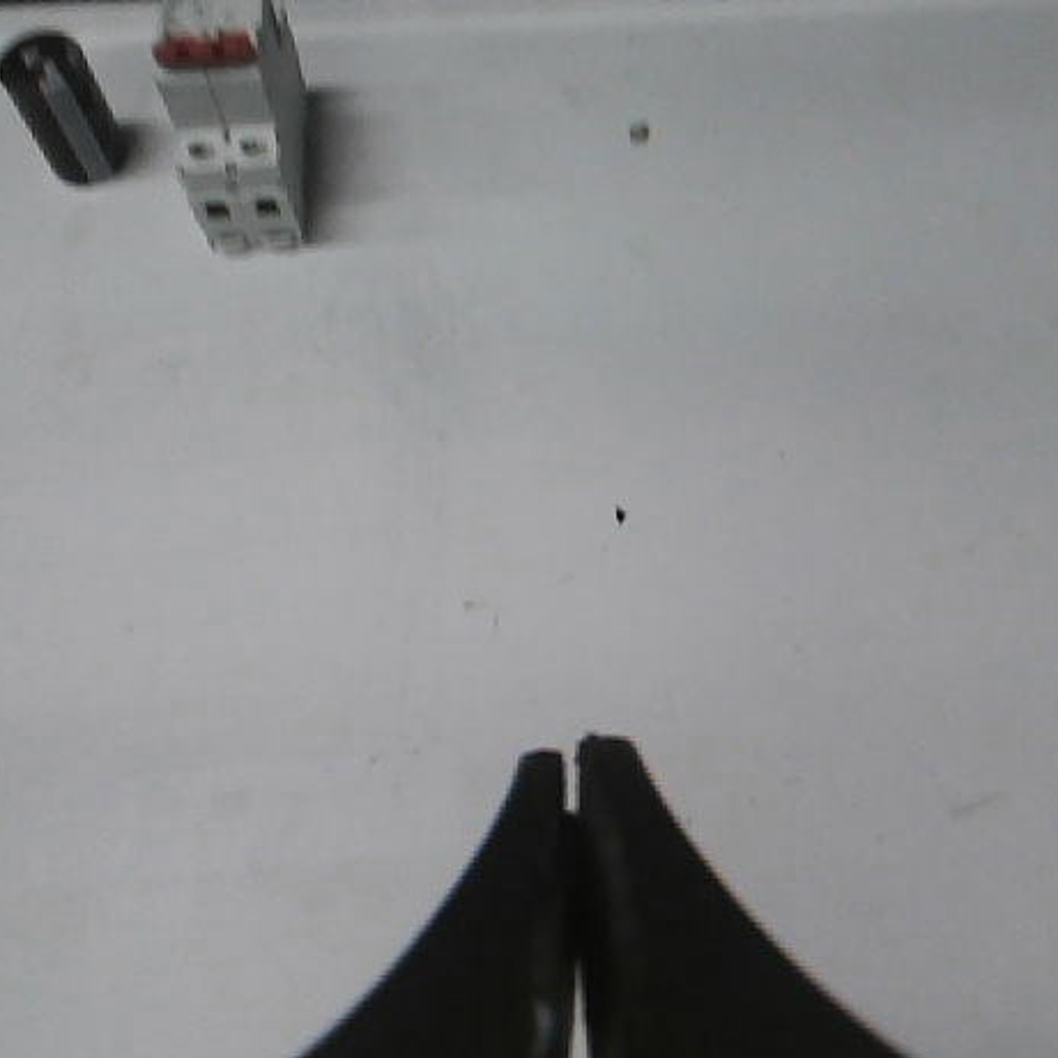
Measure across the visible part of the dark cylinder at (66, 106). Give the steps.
Real size ≈ 2.9 cm
Endpoints: (28, 128), (98, 88)
Apparent size = √((98 - 28)² + (128 - 88)²) = 81 px
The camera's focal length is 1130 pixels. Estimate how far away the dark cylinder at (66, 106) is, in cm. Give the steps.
Depth = focal length · real size / apparent size = 1130 · 2.9 / 81 = 40.5 cm
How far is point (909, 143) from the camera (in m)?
0.45
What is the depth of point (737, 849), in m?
0.32
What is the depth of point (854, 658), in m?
0.35
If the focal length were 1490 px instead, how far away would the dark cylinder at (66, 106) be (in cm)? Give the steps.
Depth = focal length · real size / apparent size = 1490 · 2.9 / 81 = 53.3 cm
